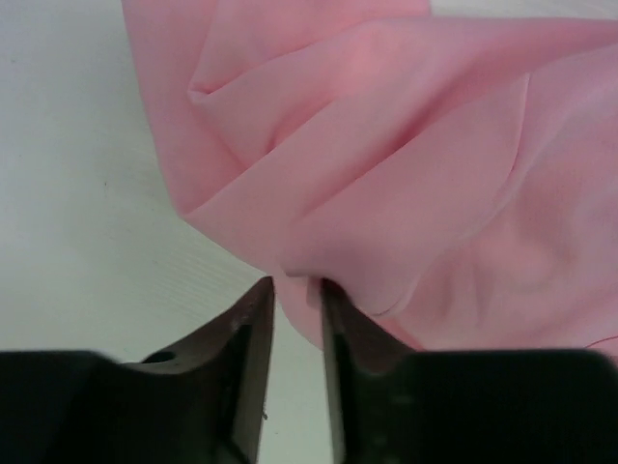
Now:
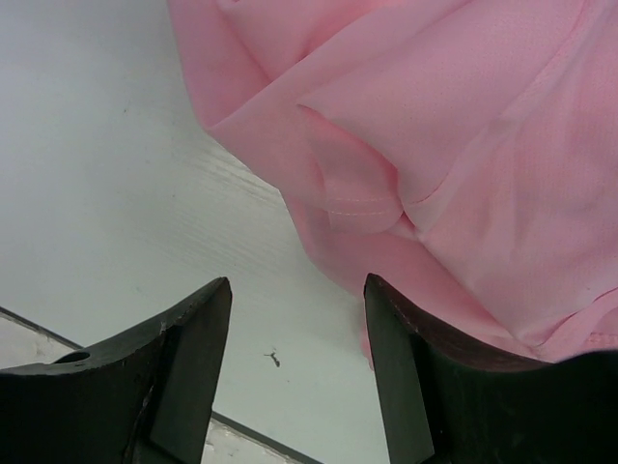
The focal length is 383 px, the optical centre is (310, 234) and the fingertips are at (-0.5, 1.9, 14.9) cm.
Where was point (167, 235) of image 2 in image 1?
[151, 298]
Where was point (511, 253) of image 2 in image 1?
[475, 326]
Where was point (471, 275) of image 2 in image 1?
[438, 343]
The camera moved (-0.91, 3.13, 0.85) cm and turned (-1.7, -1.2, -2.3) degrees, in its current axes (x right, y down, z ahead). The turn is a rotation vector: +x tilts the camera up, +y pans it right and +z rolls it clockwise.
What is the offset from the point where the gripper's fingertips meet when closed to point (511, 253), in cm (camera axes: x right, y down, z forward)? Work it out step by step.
Match in image 1: (475, 326)
Lens distortion: small
With the camera's turn undone = (475, 326) rotated by (1.7, 1.2, 2.3) degrees = (480, 322)
Disparity in y = 322 - 253 = 69 px
Pixels from centre = 322 - 234 = 88 px
Depth = (focal length × move down - pixels from centre × move ahead) / disparity = (383 × 3.13 - 88 × 0.85) / 69 = (1198.79 - 74.8) / 69 = 1123.99 / 69 = 16.3 cm
Right of the camera = (x - centre x) × depth / focal length = (511 - 310) × 16.3 / 383 = 8.6 cm
Down from the camera = (y - centre y) × depth / focal length = (253 - 234) × 16.3 / 383 = 0.8 cm
From the fingertips = (right, down, depth) - fingertips = (8.6, 0.8, 16.3) - (-0.5, 1.9, 14.9) = (9.1, -1.1, 1.4) cm
If I closed now, would that point be between the fingertips? no
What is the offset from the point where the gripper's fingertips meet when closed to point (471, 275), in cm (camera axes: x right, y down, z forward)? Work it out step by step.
Match in image 1: (438, 343)
Lens distortion: small
With the camera's turn undone = (438, 343) rotated by (1.7, 1.2, 2.3) degrees = (442, 337)
Disparity in y = 337 - 275 = 62 px
Pixels from centre = 337 - 234 = 103 px
Depth = (focal length × move down - pixels from centre × move ahead) / disparity = (383 × 3.13 - 103 × 0.85) / 62 = (1198.79 - 87.55) / 62 = 1111.24 / 62 = 17.9 cm
Right of the camera = (x - centre x) × depth / focal length = (471 - 310) × 17.9 / 383 = 7.5 cm
Down from the camera = (y - centre y) × depth / focal length = (275 - 234) × 17.9 / 383 = 1.9 cm
From the fingertips = (right, down, depth) - fingertips = (7.5, 1.9, 17.9) - (-0.5, 1.9, 14.9) = (8.0, 0.0, 3.0) cm
If I closed now, would that point be between the fingertips? no
